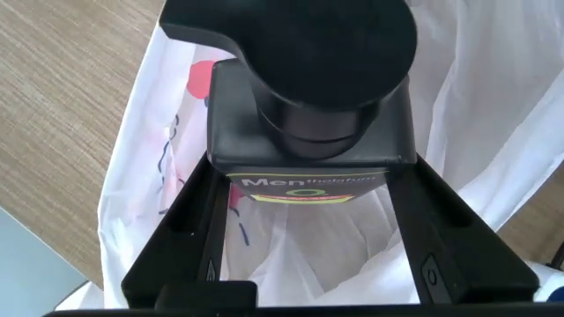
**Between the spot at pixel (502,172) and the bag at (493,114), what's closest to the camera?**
The spot at pixel (502,172).

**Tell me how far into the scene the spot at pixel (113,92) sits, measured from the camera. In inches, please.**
Approx. 9.4 inches.

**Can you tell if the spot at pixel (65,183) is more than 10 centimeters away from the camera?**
Yep.

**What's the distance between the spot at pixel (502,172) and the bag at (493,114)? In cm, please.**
Approx. 10.9 centimeters.

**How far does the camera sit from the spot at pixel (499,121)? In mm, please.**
Approx. 224 millimeters.

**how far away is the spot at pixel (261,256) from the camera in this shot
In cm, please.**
Approx. 21.9 centimeters.

